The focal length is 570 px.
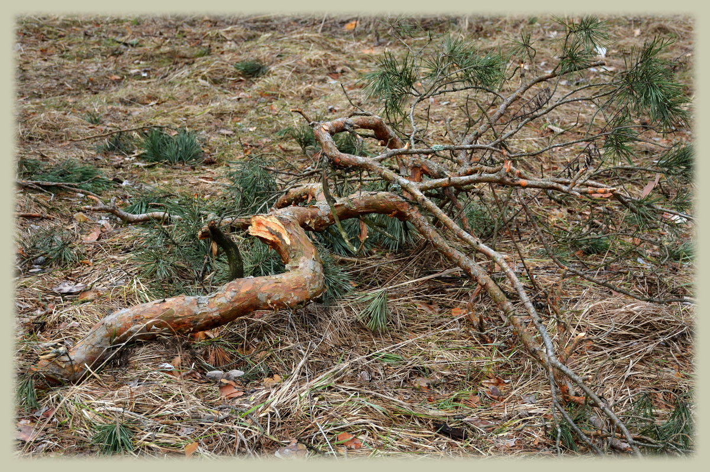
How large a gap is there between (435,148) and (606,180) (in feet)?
8.10

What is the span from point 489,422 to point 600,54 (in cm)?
218

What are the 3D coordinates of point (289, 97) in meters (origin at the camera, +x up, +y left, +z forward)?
(1.54, 0.73, 6.37)

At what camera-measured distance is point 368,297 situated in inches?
121

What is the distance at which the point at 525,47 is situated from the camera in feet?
11.4

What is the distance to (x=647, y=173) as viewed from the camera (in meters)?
5.06

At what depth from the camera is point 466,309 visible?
10.5ft

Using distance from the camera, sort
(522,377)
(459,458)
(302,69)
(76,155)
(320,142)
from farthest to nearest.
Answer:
(302,69) → (76,155) → (320,142) → (522,377) → (459,458)

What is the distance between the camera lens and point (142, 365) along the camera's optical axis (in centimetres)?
265

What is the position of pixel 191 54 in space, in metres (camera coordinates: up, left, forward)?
(2.31, 2.09, 7.30)

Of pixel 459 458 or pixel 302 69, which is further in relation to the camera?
pixel 302 69

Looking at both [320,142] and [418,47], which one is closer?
[320,142]

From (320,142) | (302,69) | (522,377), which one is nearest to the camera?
(522,377)

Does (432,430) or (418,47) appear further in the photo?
(418,47)

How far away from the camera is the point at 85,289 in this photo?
3229 mm

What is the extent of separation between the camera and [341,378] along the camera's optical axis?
2.66 metres

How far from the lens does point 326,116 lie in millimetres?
5680

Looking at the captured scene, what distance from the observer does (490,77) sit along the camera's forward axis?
371 cm

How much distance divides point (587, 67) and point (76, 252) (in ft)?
10.8

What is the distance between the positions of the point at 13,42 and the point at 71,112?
2.62 m

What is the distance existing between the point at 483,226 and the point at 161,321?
7.30ft

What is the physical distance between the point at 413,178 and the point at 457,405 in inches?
56.0

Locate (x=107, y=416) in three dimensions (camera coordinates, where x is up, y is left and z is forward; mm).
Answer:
(-734, 1005, 2324)
